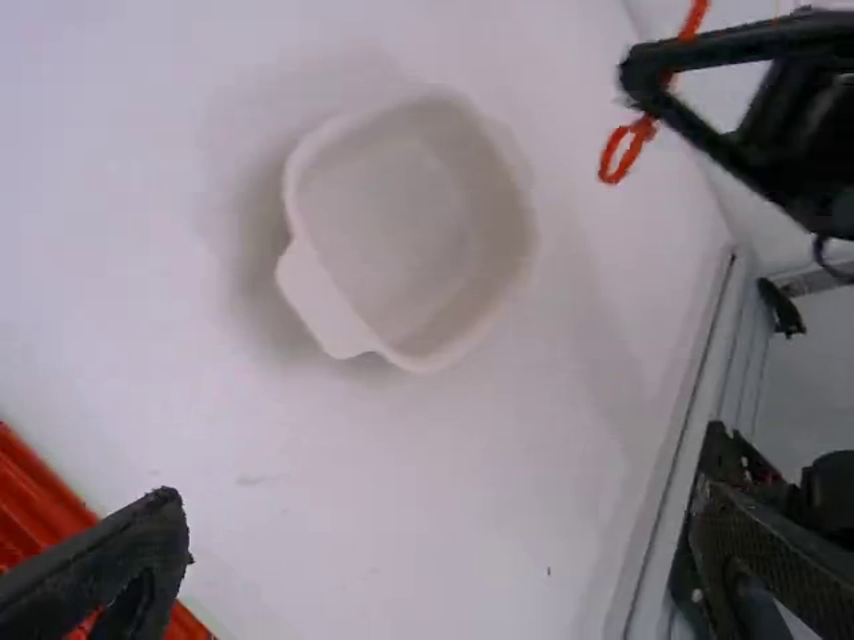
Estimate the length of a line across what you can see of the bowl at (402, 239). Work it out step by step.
Physical size ≈ 15.1 cm
Edges: (351, 110), (450, 361)
Size in pixels = sqrt((450 - 351)^2 + (361 - 110)^2) = 270 px
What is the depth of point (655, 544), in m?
0.44
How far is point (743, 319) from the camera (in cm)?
70.4
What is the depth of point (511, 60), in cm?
49.4
